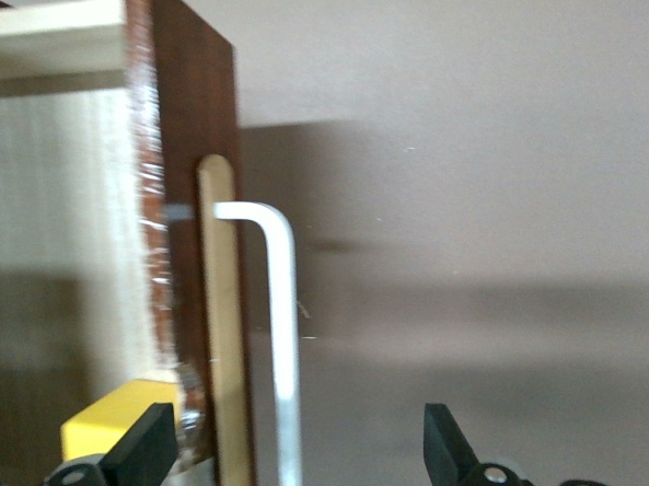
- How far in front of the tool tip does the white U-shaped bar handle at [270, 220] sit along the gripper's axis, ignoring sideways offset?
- 1.2 cm
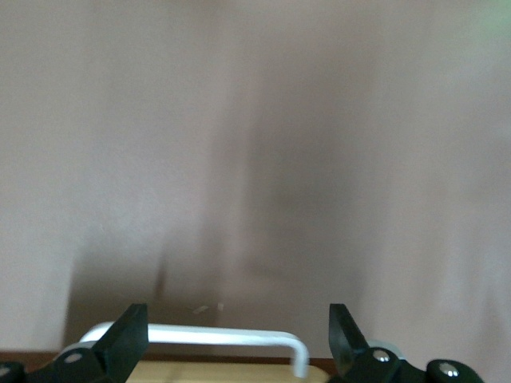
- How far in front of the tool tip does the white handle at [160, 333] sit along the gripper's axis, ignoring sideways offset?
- 8.2 cm
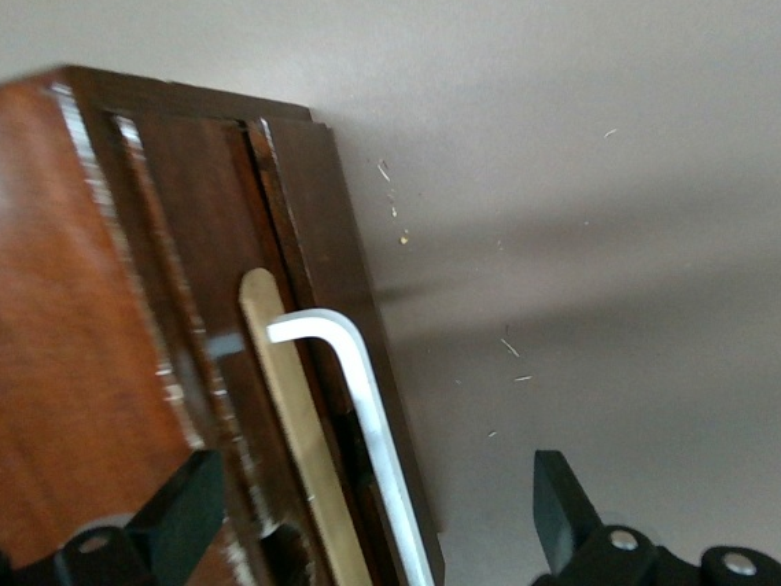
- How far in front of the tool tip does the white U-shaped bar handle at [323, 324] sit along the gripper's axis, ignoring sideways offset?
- 3.5 cm
